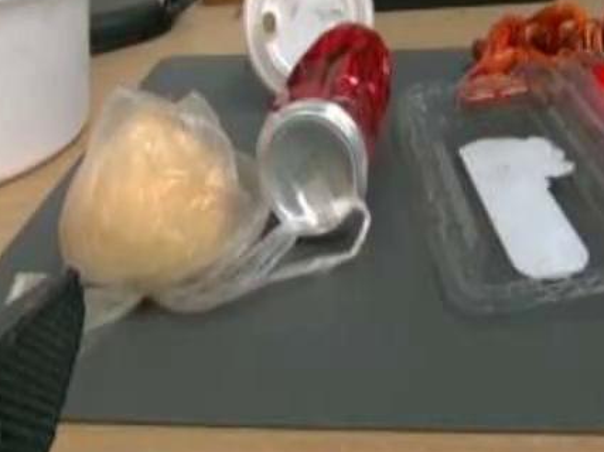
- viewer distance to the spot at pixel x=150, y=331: 29.4 cm
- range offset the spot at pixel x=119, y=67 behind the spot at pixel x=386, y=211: 25.1 cm
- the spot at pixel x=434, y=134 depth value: 42.8 cm
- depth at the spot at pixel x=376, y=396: 25.3 cm
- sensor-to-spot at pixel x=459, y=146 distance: 41.2 cm
